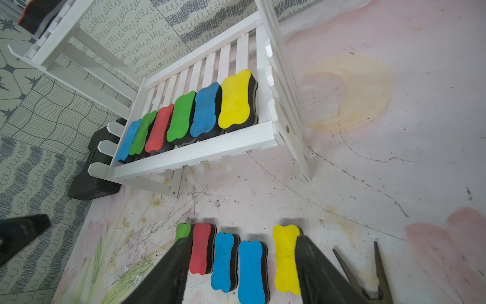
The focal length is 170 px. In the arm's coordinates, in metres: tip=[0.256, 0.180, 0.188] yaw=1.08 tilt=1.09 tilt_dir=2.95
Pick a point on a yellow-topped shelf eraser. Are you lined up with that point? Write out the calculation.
Yellow-topped shelf eraser: at (286, 234)
Where the gripper would land if lowered vertically: (305, 254)
Gap right in the picture ≈ -0.017 m
Gap up in the picture ≈ 0.021 m
Picture right, in the arm's axes = (cos(yaw), sin(yaw)) = (cos(1.08), sin(1.08)) = (0.471, 0.882)
Picture up, in the arm's axes = (-sin(yaw), cos(yaw)) = (-0.882, 0.471)
Move = gap right · picture right + gap up · picture up = -0.017 · (0.471, 0.882) + 0.021 · (-0.882, 0.471) = (-0.027, -0.005) m
Target = tip + move = (0.256, 0.180) + (-0.027, -0.005) = (0.229, 0.175) m
Distance to move = √((-0.027)² + (-0.005)²) = 0.027 m
Lined up (within 0.02 m)? 0.027 ≥ 0.02, so no
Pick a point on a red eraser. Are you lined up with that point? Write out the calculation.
Red eraser: at (205, 230)
Where the gripper would land if lowered vertically: (305, 254)
Gap right in the picture ≈ -0.157 m
Gap up in the picture ≈ 0.034 m
Picture right, in the arm's axes = (cos(yaw), sin(yaw)) = (cos(1.08), sin(1.08)) = (0.471, 0.882)
Picture up, in the arm's axes = (-sin(yaw), cos(yaw)) = (-0.882, 0.471)
Move = gap right · picture right + gap up · picture up = -0.157 · (0.471, 0.882) + 0.034 · (-0.882, 0.471) = (-0.104, -0.122) m
Target = tip + move = (0.256, 0.180) + (-0.104, -0.122) = (0.152, 0.058) m
Distance to move = √((-0.104)² + (-0.122)²) = 0.160 m
Lined up (within 0.02 m)? 0.160 ≥ 0.02, so no
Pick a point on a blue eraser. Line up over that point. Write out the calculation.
Blue eraser: at (223, 277)
Where the gripper would land if lowered vertically: (305, 254)
Gap right in the picture ≈ -0.117 m
Gap up in the picture ≈ -0.026 m
Picture right, in the arm's axes = (cos(yaw), sin(yaw)) = (cos(1.08), sin(1.08)) = (0.471, 0.882)
Picture up, in the arm's axes = (-sin(yaw), cos(yaw)) = (-0.882, 0.471)
Move = gap right · picture right + gap up · picture up = -0.117 · (0.471, 0.882) + (-0.026) · (-0.882, 0.471) = (-0.032, -0.115) m
Target = tip + move = (0.256, 0.180) + (-0.032, -0.115) = (0.224, 0.065) m
Distance to move = √((-0.032)² + (-0.115)²) = 0.119 m
Lined up to begin with (within 0.02 m)? 0.119 ≥ 0.02, so no
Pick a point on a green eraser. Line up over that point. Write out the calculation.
Green eraser: at (183, 230)
Where the gripper would land if lowered vertically: (305, 254)
Gap right in the picture ≈ -0.209 m
Gap up in the picture ≈ 0.036 m
Picture right, in the arm's axes = (cos(yaw), sin(yaw)) = (cos(1.08), sin(1.08)) = (0.471, 0.882)
Picture up, in the arm's axes = (-sin(yaw), cos(yaw)) = (-0.882, 0.471)
Move = gap right · picture right + gap up · picture up = -0.209 · (0.471, 0.882) + 0.036 · (-0.882, 0.471) = (-0.130, -0.167) m
Target = tip + move = (0.256, 0.180) + (-0.130, -0.167) = (0.126, 0.013) m
Distance to move = √((-0.130)² + (-0.167)²) = 0.212 m
Lined up to begin with (within 0.02 m)? 0.212 ≥ 0.02, so no
